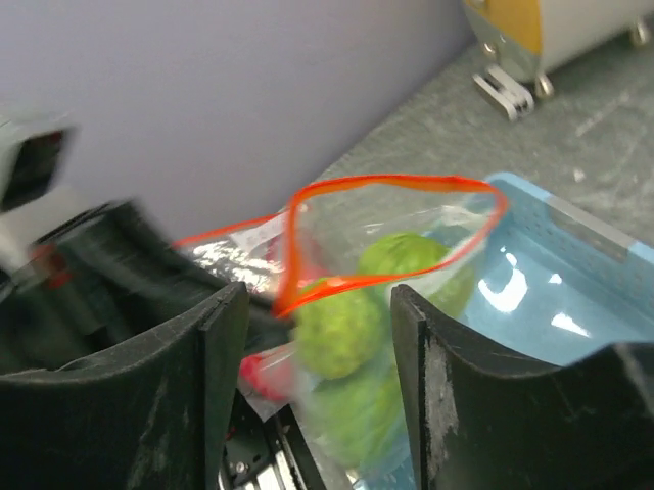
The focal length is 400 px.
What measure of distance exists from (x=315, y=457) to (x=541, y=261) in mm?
320

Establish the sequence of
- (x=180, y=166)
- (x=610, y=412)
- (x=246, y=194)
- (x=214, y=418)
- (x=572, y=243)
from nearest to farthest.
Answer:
(x=610, y=412) < (x=214, y=418) < (x=572, y=243) < (x=180, y=166) < (x=246, y=194)

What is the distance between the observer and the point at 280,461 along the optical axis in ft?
1.458

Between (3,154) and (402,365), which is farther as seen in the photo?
(3,154)

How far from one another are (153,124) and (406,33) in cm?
41.9

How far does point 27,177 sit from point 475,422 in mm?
206

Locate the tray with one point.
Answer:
[556, 292]

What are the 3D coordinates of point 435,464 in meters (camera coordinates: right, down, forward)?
(0.022, 0.049, 0.088)

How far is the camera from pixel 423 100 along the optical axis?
666 millimetres

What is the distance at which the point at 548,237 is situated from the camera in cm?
41.1

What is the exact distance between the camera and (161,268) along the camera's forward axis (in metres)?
0.214

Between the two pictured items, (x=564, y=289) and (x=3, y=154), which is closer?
(x=3, y=154)

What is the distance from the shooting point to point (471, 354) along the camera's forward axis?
0.081 m

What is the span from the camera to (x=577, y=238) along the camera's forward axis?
0.363 meters

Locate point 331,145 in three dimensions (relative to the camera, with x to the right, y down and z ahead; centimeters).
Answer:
(-0.5, -17.0, 70.6)

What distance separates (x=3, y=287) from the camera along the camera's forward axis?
0.189 metres

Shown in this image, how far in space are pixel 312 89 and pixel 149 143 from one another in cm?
25.8

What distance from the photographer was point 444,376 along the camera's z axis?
8.1cm
